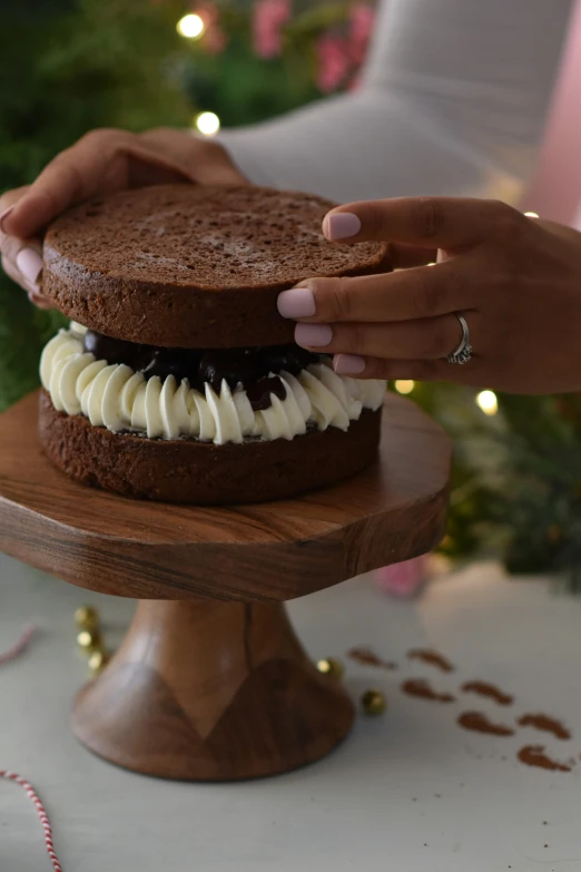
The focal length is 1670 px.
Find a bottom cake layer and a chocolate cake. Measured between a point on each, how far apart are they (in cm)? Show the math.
Bottom cake layer: at (206, 461), depth: about 72.1 cm
Chocolate cake: at (197, 349), depth: about 73.5 cm
Difference in the image plane: about 4.9 cm
Depth difference = 73.5 - 72.1 = 1.4 cm
Distance = sqrt(difference in the image plane^2 + depth difference^2) = sqrt(4.9^2 + 1.4^2) = 5.1 cm
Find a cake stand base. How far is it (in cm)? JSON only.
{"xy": [210, 696], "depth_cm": 79.7}
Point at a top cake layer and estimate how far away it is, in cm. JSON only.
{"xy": [193, 264], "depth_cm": 72.5}
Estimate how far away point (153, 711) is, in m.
0.800
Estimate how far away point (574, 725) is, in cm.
84.6
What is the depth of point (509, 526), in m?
1.035
